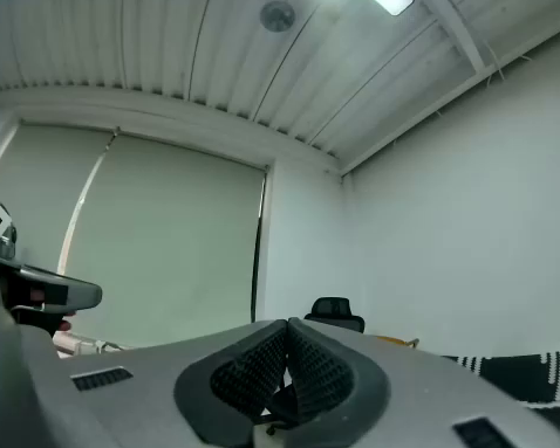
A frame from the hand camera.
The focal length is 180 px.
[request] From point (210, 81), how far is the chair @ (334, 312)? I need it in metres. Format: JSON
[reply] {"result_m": 2.55}
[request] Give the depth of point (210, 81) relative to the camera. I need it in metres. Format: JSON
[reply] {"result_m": 1.46}
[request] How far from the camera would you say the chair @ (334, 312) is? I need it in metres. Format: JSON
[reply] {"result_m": 1.47}
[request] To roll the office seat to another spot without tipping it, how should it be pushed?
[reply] slowly, with a low, steady push
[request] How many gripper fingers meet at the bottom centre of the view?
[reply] two
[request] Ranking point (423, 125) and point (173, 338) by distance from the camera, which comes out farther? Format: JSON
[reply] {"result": "point (423, 125)"}
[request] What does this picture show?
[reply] A wide-angle view from a gripper with dark, textured fingers, looking up at a room with white walls, a ribbed ceiling, large pale window blinds and a black office chair.
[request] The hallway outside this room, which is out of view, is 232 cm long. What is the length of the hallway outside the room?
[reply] 232 cm
